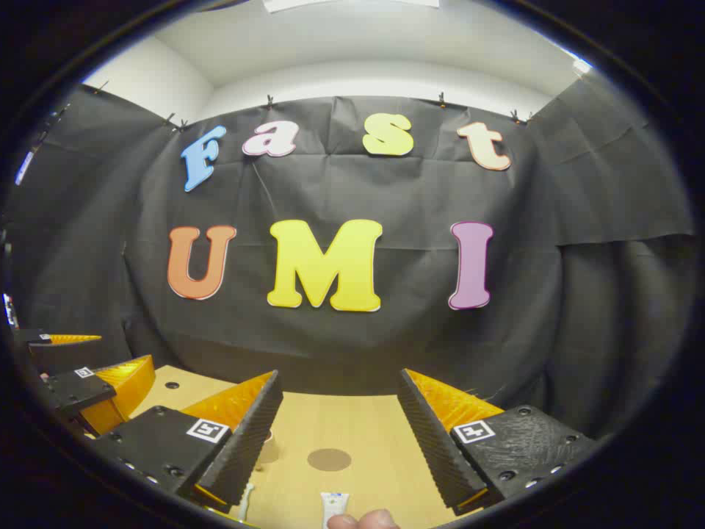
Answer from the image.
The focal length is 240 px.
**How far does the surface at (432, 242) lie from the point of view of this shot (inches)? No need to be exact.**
30 in

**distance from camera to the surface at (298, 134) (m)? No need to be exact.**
0.84 m

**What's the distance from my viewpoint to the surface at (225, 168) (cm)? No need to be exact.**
82 cm

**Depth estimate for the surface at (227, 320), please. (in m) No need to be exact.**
0.73 m

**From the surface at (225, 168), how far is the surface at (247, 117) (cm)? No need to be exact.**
35 cm

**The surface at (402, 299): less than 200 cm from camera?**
Yes

